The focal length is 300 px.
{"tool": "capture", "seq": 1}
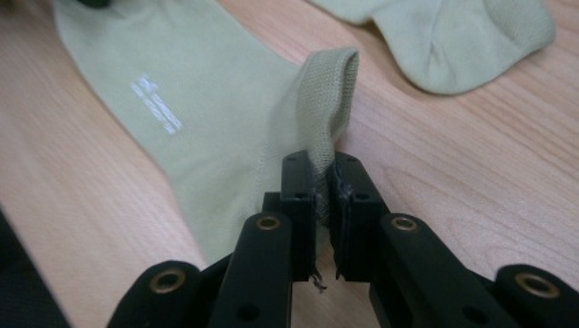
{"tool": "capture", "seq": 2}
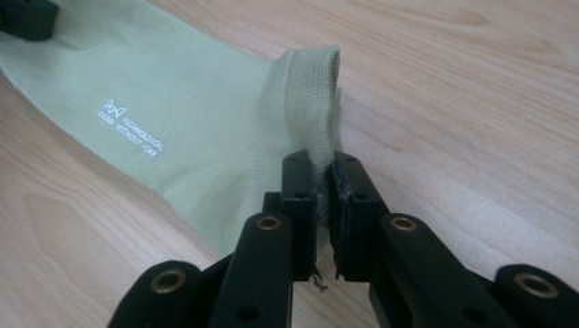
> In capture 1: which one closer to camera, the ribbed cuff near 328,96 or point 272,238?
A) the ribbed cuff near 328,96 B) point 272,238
B
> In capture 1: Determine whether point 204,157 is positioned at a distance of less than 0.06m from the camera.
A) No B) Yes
A
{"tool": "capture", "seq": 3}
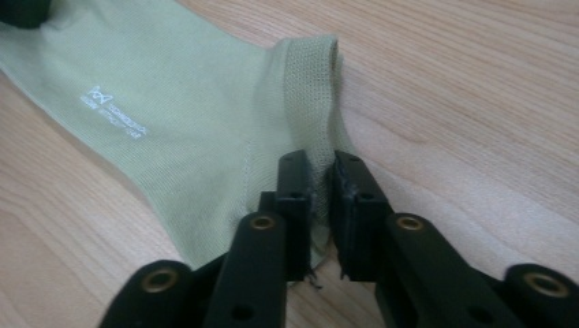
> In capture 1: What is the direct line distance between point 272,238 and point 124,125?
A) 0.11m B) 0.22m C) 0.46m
A
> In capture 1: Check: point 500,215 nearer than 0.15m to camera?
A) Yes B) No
A
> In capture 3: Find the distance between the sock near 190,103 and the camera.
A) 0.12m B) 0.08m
A
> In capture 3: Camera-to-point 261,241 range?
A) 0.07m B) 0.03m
A
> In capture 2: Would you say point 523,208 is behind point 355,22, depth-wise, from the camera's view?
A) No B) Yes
A
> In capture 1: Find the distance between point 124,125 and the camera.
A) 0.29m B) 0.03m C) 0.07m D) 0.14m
D
